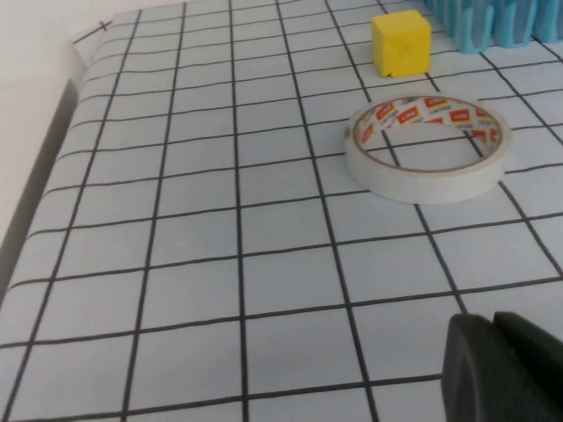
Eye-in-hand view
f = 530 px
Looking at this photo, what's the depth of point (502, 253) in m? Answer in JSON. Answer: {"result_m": 0.266}
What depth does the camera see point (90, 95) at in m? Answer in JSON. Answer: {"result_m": 0.463}
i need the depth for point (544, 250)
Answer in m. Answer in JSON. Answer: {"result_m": 0.265}
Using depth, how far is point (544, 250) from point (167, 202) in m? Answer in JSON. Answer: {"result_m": 0.212}
